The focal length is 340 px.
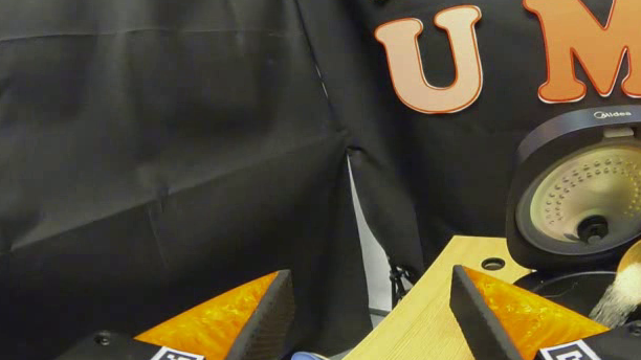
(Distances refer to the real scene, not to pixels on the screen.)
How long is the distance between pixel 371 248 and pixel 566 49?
99.5 cm

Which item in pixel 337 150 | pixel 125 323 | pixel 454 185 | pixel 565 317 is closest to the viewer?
pixel 565 317

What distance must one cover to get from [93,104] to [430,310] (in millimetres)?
781

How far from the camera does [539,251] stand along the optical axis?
13.80 inches

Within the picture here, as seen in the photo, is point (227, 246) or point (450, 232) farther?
point (450, 232)

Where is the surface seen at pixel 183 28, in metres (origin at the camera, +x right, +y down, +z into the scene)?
(-0.348, -0.399, 0.691)

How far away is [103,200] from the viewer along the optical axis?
0.545 m

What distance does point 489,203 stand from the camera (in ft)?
2.880

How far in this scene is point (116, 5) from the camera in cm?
54.8

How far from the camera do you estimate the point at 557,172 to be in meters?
0.280

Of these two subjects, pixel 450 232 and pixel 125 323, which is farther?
pixel 450 232

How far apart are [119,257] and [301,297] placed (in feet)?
1.946

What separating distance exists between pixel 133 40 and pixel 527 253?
2.764ft

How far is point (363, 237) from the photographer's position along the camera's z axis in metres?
1.230

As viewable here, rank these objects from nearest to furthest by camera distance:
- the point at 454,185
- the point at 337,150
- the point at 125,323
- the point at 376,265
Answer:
the point at 125,323 < the point at 454,185 < the point at 337,150 < the point at 376,265

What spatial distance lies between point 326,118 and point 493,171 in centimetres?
56.1

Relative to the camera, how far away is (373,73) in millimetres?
1016

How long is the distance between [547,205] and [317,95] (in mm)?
870

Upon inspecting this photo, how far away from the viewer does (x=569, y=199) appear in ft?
0.985

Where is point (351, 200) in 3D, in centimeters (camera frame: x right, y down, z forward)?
(10.8, 8.4, 118.2)

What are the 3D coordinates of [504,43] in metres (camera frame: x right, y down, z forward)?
(0.445, -0.369, 0.661)

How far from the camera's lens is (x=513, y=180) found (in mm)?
294
